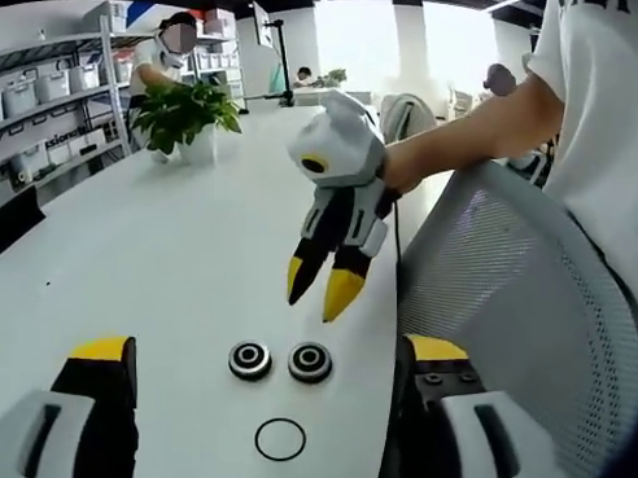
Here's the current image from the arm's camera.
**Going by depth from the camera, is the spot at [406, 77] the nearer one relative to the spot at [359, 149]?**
Nope

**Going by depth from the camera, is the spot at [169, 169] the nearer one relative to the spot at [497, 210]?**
Nope

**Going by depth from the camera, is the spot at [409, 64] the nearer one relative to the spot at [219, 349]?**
Nope

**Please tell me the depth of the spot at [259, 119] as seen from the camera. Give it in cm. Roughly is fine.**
147 cm

